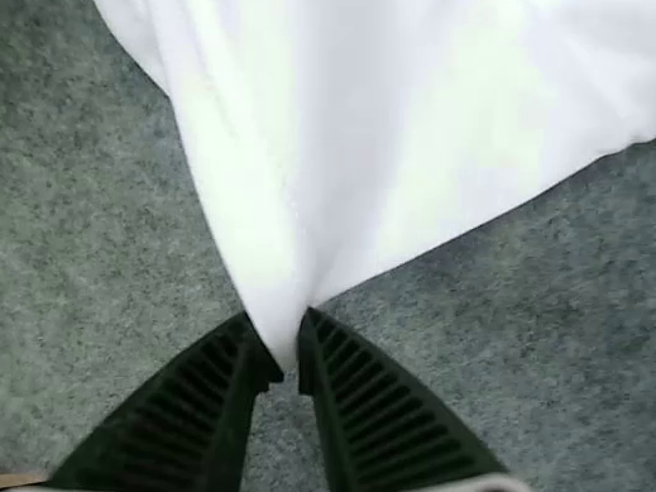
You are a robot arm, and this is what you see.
Prompt: What's the depth to pixel <62, 5>? Answer in a sentence.
Response: The range from the camera to pixel <62, 5> is 0.159 metres.

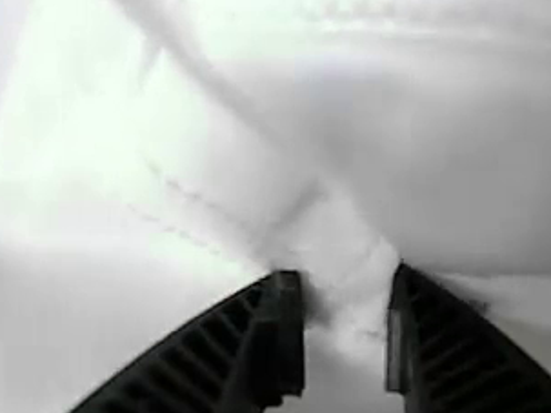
Prompt: What's the depth to pixel <435, 179>? Answer in a sentence.
Response: The range from the camera to pixel <435, 179> is 0.118 metres.

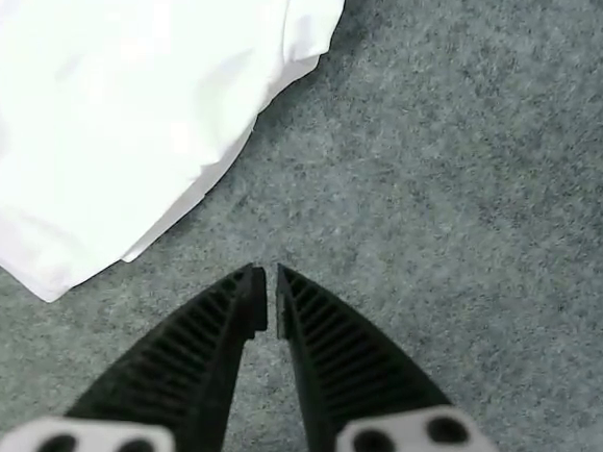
Prompt: What's the depth to pixel <387, 78>? Answer in a sentence.
Response: The range from the camera to pixel <387, 78> is 0.206 metres.

